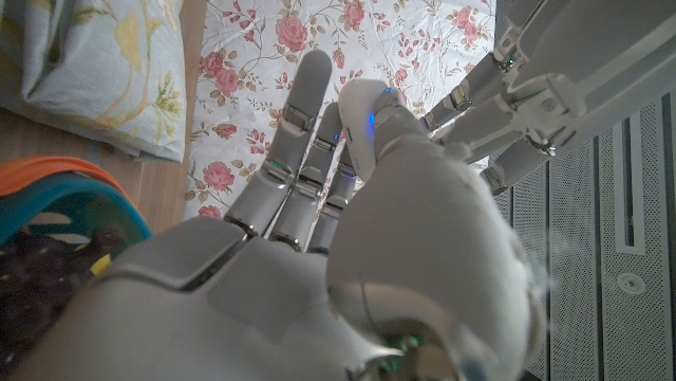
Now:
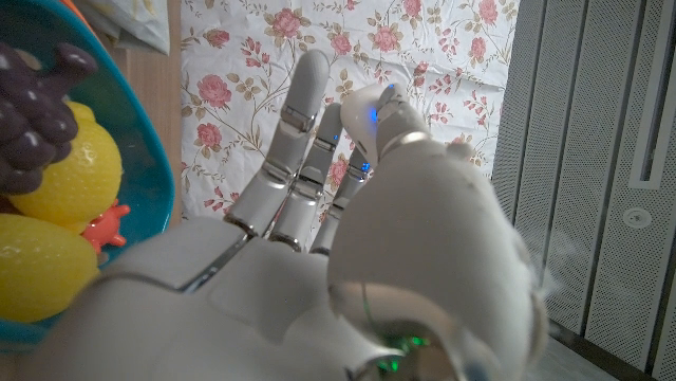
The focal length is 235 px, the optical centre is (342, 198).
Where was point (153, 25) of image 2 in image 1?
[172, 145]
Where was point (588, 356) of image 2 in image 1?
out of view
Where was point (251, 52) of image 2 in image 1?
[256, 141]
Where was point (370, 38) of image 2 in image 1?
hidden
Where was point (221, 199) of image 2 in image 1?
hidden
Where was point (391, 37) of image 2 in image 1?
hidden
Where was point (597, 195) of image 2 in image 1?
[588, 259]
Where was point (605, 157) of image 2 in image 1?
[589, 222]
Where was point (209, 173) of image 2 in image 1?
hidden
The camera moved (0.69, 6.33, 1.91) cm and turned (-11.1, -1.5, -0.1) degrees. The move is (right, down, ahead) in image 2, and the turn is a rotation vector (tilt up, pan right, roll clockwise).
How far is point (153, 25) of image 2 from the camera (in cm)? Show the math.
Same point in image 1: (172, 145)
Lens distortion: small, but non-square pixels can throw off triangulation
Depth ≈ 27.5 cm
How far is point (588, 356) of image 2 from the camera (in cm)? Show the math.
Same point in image 1: out of view, so can't triangulate
Depth ≈ 102.1 cm
